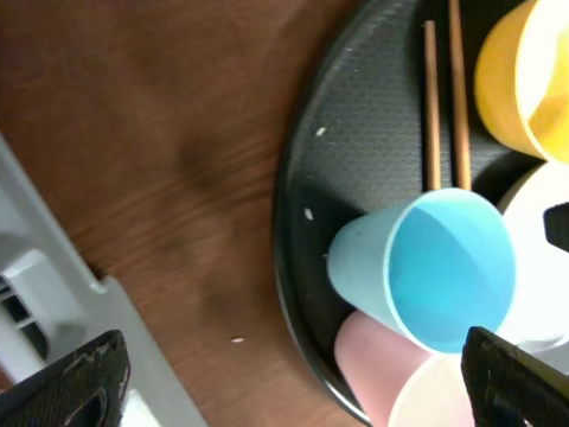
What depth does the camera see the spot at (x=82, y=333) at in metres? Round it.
0.15 m.

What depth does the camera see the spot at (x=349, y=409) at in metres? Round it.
0.25 m.

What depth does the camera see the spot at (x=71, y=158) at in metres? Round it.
0.20 m.

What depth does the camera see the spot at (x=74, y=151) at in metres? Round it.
0.20 m.

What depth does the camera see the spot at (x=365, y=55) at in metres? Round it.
0.24 m.

